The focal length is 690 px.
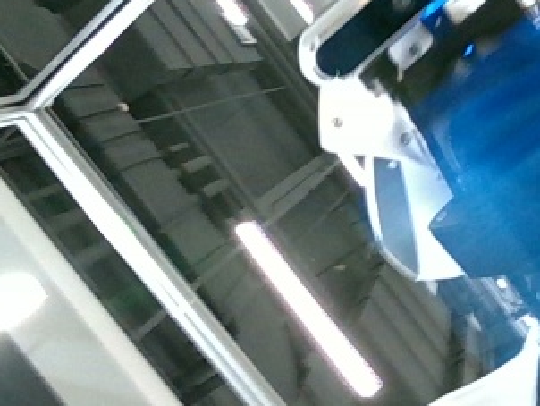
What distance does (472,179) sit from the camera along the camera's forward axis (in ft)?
0.577

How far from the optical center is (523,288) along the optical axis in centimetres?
17.4

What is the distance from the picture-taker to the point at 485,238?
0.580 ft

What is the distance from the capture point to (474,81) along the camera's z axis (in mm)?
184

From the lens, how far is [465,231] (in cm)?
18.1
